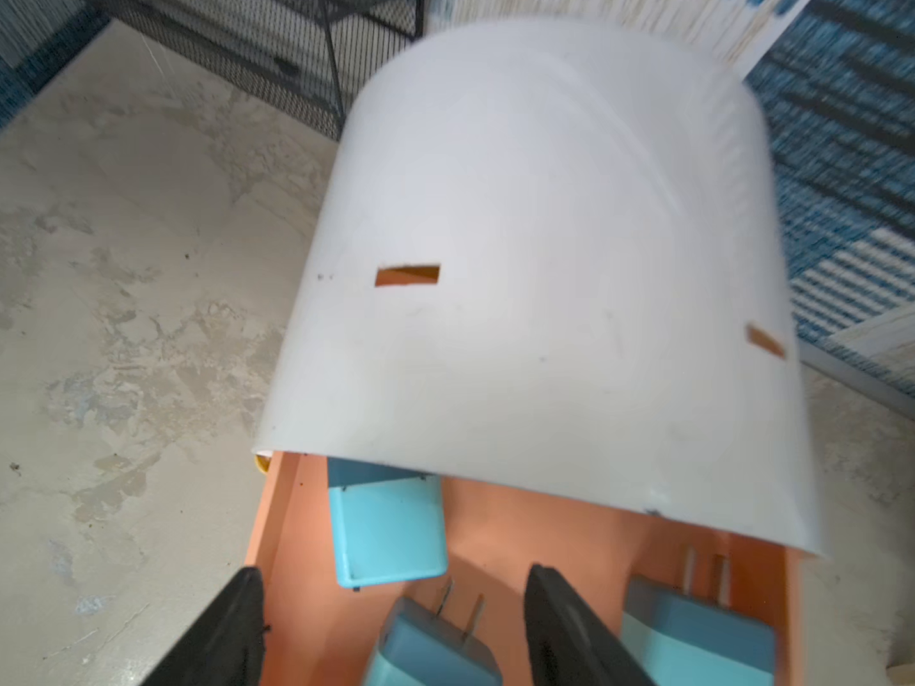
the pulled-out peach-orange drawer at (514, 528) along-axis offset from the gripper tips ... 68 mm
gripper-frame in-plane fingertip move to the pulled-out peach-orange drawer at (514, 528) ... right by 47 mm and down by 54 mm
